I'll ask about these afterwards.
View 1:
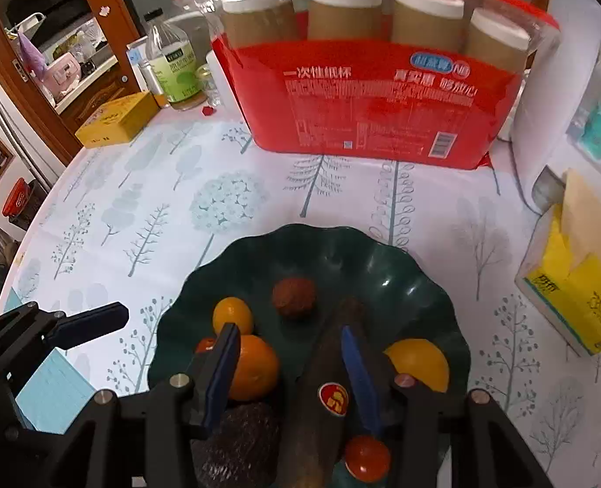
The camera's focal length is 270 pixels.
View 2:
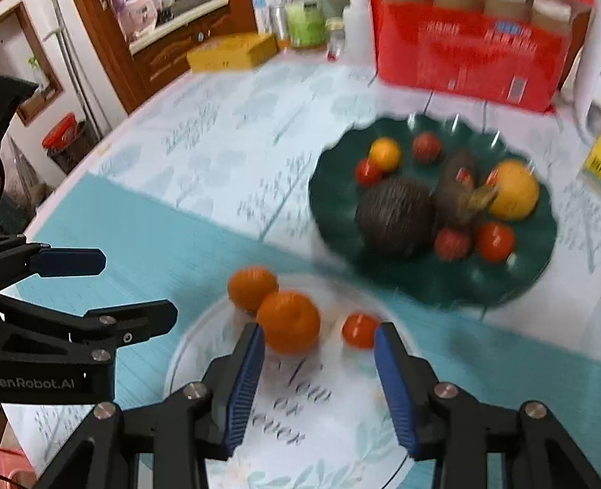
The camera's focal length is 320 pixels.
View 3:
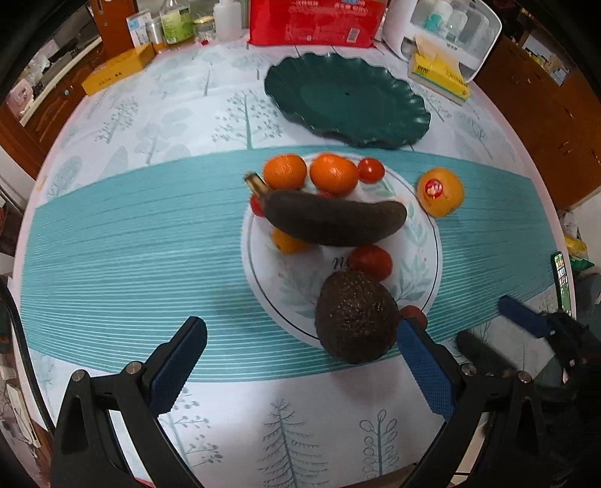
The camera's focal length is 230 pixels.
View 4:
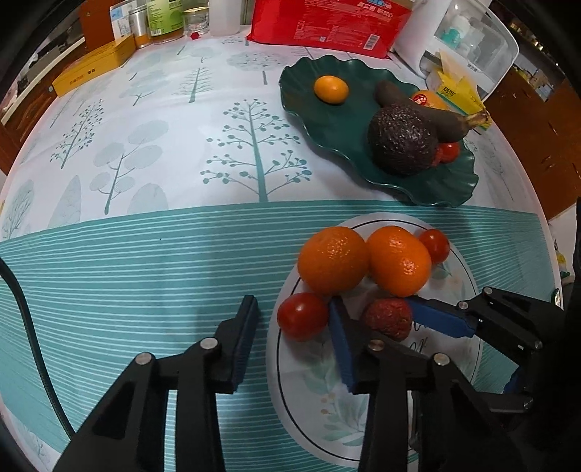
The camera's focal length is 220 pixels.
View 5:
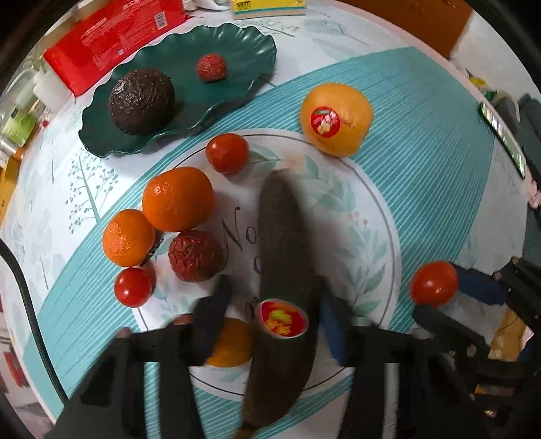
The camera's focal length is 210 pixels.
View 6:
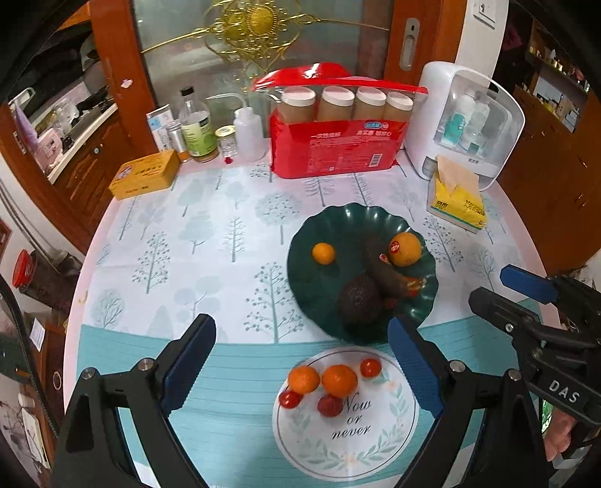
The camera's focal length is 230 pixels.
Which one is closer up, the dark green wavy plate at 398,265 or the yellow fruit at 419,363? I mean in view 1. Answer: The yellow fruit.
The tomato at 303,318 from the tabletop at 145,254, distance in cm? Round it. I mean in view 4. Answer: ~11 centimetres.
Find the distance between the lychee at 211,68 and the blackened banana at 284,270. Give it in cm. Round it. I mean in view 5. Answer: ~18 centimetres.
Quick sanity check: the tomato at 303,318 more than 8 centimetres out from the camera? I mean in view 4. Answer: Yes.
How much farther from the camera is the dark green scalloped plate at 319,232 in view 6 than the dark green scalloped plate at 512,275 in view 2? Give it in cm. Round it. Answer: 17 centimetres.
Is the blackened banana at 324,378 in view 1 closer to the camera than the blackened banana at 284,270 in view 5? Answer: No.
